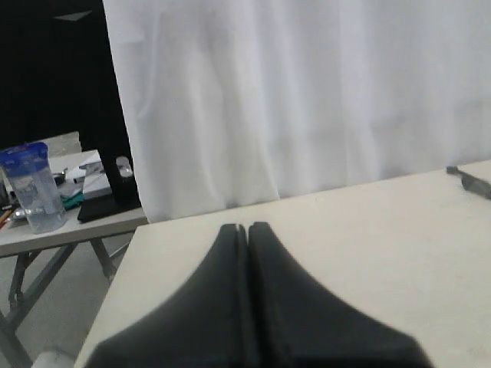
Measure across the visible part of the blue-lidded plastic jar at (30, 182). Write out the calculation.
Physical size ≈ 18.0 cm
Opposite edges: (21, 146), (44, 232)
Size in pixels = √((44 − 21)² + (232 − 146)²) = 89 px
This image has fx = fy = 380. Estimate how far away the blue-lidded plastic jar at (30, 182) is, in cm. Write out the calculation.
Depth = focal length × physical size ÷ size in pixels = 380 × 18.0 ÷ 89 = 76.9 cm
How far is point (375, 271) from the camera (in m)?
0.485
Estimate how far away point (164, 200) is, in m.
0.720
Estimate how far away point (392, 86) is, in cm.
67.3
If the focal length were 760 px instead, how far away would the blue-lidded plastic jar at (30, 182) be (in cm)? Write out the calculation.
Depth = focal length × physical size ÷ size in pixels = 760 × 18.0 ÷ 89 = 153.7 cm
